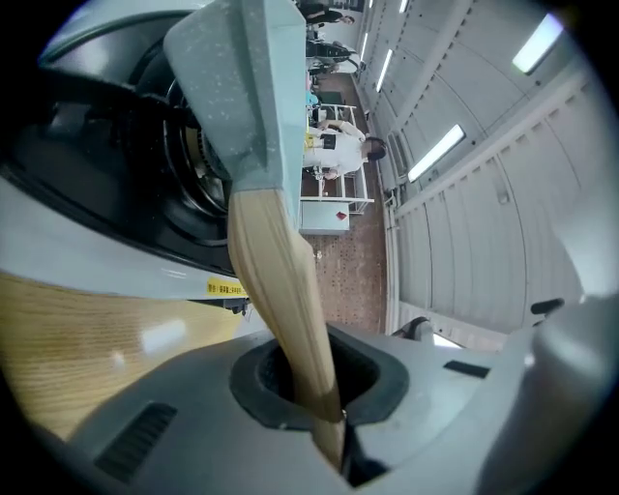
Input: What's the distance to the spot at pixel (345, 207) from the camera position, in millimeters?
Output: 2470 millimeters.
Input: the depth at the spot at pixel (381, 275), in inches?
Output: 108.4 inches.
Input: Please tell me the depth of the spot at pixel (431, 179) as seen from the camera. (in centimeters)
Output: 190.2 centimeters.
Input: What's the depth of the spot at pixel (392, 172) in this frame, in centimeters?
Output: 264.9 centimeters.
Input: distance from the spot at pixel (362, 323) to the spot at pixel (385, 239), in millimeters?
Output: 1775 millimeters.
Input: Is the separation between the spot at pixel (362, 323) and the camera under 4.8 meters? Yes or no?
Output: Yes.
